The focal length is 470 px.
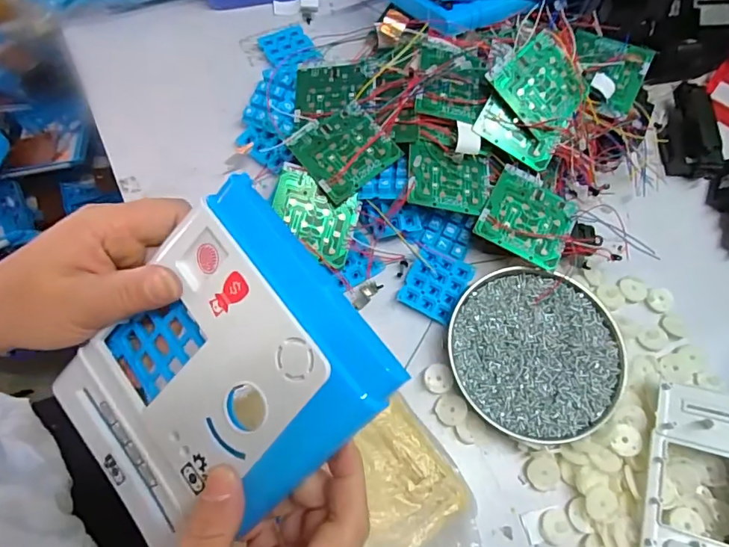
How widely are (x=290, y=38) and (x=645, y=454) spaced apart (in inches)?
19.79

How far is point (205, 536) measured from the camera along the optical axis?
0.643ft

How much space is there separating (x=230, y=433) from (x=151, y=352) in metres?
0.071

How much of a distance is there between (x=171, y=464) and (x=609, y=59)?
0.481m

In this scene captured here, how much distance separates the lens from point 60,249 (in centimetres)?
23.3

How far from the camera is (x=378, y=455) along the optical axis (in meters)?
0.335

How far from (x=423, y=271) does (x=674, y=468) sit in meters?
0.239

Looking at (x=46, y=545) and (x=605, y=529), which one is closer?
(x=46, y=545)

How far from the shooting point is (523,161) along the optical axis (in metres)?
0.405

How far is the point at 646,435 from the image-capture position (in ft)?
1.145

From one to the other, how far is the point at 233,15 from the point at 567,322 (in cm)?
47.7

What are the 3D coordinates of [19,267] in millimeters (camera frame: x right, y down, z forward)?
(-172, -3, 235)

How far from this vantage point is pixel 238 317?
215mm

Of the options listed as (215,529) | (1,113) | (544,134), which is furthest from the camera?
(1,113)

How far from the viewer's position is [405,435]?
1.111 feet

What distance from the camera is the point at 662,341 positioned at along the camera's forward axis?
397mm

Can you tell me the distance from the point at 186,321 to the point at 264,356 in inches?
2.28

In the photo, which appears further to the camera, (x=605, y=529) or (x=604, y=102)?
(x=604, y=102)

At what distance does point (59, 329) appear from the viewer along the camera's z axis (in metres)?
0.232

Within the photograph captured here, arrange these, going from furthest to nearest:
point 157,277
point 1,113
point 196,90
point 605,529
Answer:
1. point 1,113
2. point 196,90
3. point 605,529
4. point 157,277

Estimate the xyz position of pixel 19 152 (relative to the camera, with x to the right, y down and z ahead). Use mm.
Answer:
(-554, -194, 758)

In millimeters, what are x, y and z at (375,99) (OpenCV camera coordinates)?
(9, -151, 410)

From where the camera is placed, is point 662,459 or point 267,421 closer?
point 267,421
